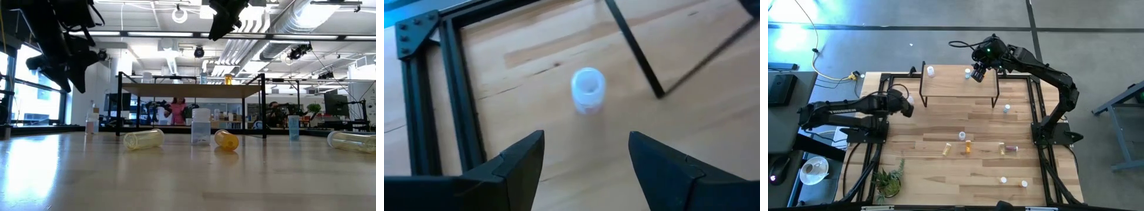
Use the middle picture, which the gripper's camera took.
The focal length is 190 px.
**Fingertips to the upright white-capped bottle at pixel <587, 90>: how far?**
About 0.097 metres

